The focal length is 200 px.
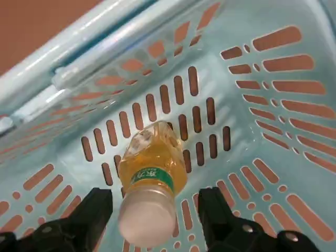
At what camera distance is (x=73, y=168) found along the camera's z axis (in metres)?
0.291

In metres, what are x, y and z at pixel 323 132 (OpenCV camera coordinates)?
(0.116, 0.003, 0.151)

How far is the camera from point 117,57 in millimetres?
100

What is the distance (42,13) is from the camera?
24.0cm

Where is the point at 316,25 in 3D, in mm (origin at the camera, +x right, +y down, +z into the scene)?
(76, -53, 104)

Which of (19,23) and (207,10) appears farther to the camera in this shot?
(19,23)

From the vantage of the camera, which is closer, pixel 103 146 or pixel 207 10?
pixel 207 10

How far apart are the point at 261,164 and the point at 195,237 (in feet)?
0.407

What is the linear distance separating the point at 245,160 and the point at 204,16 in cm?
21.6

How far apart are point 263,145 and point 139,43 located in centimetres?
22.9

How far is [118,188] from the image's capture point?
0.306 m

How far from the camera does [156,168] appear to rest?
0.174 metres

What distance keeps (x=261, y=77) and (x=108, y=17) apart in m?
0.150

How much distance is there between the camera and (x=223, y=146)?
0.962 ft

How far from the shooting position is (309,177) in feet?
0.639

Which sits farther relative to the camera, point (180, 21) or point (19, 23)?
point (19, 23)

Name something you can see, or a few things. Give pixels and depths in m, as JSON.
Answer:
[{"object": "juice bottle", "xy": [152, 173], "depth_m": 0.165}]

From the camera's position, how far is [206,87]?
0.268m
